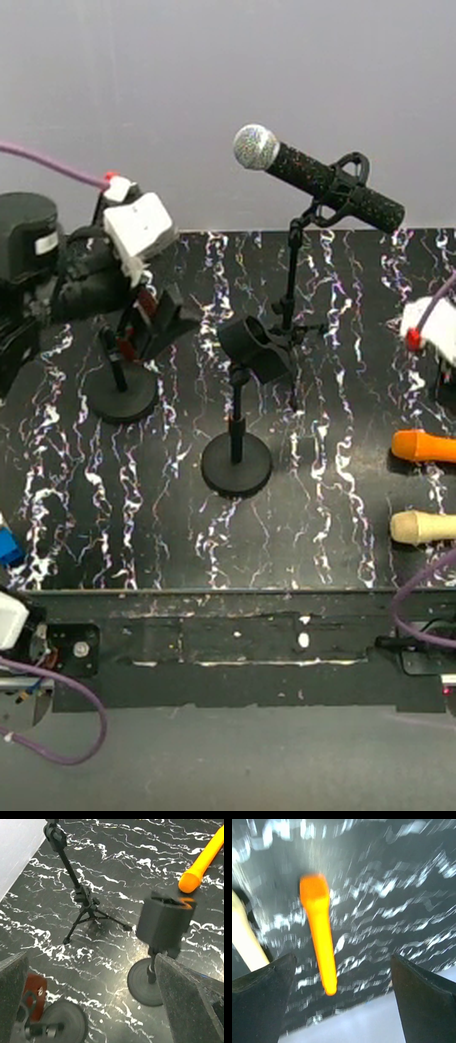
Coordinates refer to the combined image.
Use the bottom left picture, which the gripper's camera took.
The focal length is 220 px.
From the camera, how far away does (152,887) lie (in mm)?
598

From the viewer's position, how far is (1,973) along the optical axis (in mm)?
104

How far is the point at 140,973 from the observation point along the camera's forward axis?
1.686ft

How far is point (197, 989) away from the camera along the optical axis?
0.09m

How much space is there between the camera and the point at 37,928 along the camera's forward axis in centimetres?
59.8

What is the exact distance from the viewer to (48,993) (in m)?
0.53

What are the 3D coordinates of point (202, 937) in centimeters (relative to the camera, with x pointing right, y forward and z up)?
(21.4, 52.9, -1.6)

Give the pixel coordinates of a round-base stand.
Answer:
(59, 1024)

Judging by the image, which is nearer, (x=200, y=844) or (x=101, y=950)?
(x=101, y=950)

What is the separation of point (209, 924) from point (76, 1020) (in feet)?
1.27

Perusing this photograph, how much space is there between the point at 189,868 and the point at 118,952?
279mm

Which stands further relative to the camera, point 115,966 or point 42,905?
point 42,905

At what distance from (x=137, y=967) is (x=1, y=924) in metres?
0.41

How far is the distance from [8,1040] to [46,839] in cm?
73.4

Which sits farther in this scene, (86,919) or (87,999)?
(86,919)

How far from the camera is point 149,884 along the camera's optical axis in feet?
1.98

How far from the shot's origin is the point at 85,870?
0.65m

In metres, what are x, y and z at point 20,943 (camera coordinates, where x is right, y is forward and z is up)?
(-0.258, 0.587, -0.035)
